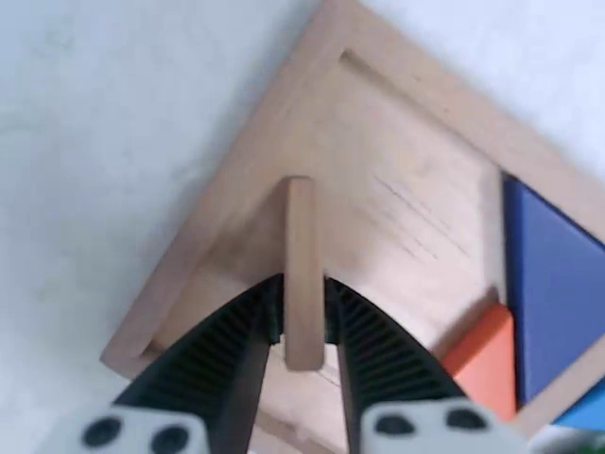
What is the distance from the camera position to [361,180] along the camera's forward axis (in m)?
0.111

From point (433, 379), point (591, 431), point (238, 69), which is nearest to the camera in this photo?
point (433, 379)

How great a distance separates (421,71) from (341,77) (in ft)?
0.059

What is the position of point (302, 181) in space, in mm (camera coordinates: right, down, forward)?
(-3, -12, 109)

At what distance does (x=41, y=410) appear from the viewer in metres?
0.141

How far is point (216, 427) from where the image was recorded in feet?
0.255

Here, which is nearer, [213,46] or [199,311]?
[213,46]

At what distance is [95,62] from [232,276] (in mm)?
65

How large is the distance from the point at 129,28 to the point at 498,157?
94 millimetres

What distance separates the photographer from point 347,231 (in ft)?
0.381

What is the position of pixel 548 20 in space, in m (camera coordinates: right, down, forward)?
(0.056, -0.049, 0.101)

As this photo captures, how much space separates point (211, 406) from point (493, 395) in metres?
0.083

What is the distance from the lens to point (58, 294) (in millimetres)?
127

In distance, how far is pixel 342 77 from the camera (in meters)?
0.100

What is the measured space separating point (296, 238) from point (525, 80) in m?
0.068

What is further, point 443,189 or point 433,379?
point 443,189

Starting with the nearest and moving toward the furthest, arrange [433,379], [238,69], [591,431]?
[433,379]
[238,69]
[591,431]

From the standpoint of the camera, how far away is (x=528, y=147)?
3.97 inches

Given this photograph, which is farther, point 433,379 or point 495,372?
point 495,372

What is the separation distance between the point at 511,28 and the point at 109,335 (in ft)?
0.455

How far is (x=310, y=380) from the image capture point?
0.132 metres

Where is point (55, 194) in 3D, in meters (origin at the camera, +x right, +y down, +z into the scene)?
(-0.071, -0.009, 0.117)

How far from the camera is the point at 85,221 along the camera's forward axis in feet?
0.392
